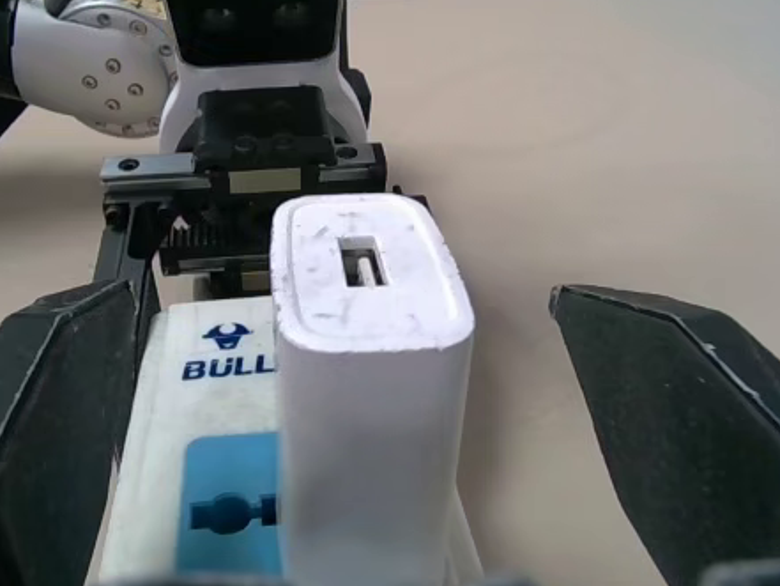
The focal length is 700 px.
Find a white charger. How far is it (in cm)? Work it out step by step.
Location: (370, 377)
Edge pixels: (278, 407), (465, 399)
Size in pixels = √((465 - 278)² + (407 - 399)²) = 187 px
Physical size ≈ 2.1 cm
Distance from the camera = focal length · physical size / size in pixels = 700 · 2.1 / 187 = 7.9 cm
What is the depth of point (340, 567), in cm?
9.0
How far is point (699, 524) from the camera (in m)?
0.072
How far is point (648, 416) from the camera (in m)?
0.080
